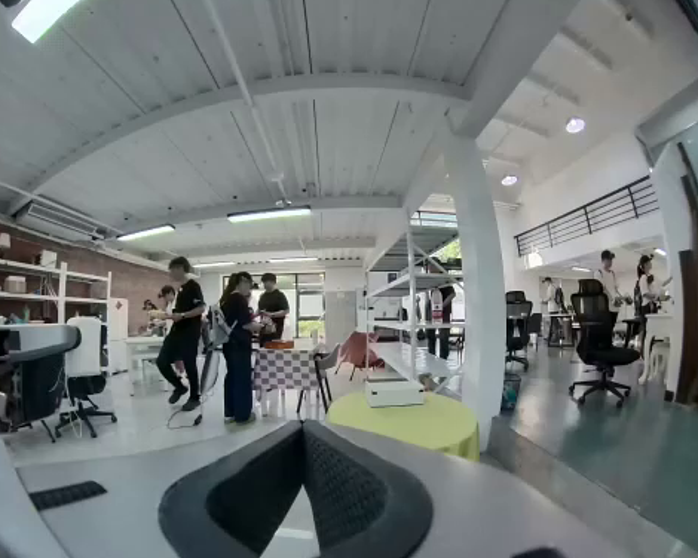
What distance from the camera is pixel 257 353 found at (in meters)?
2.214

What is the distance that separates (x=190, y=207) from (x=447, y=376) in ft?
13.784

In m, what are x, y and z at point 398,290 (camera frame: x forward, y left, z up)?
(2.931, -0.644, -0.137)

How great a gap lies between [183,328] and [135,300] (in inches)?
135.21

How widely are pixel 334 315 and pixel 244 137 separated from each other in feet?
15.698

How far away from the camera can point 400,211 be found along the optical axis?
11.996 ft

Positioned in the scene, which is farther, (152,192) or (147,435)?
(152,192)

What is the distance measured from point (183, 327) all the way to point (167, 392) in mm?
1385

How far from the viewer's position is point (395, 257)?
3027 mm

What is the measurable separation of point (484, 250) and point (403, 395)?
4.482ft

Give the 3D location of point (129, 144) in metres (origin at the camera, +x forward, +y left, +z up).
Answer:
(1.547, 2.202, 1.566)

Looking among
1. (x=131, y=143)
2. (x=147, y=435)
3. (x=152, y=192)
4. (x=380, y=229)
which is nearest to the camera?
(x=147, y=435)

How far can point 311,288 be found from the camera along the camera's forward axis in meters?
5.589

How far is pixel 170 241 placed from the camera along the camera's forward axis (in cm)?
414.7

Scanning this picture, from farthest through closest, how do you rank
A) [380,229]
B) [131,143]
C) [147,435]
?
[380,229], [131,143], [147,435]

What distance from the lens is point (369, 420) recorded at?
2.611 ft

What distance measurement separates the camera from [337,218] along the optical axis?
435.9 centimetres

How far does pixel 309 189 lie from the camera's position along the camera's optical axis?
10.546 ft

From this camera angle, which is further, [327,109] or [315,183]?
[315,183]

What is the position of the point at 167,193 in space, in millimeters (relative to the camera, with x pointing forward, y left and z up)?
(2591, 2594, 1377)

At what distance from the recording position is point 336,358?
2.525 meters

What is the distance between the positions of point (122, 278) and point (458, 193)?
6162mm
